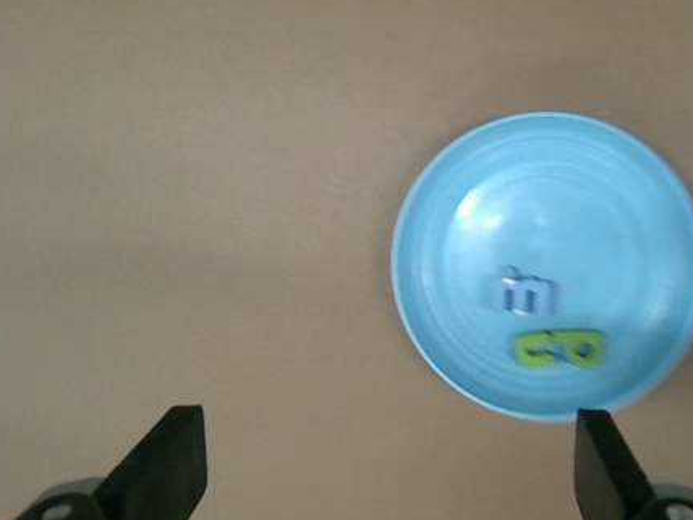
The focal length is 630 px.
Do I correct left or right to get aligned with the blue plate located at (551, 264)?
That's right.

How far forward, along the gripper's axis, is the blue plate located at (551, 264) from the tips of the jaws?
Roughly 26.3 cm ahead of the tips.

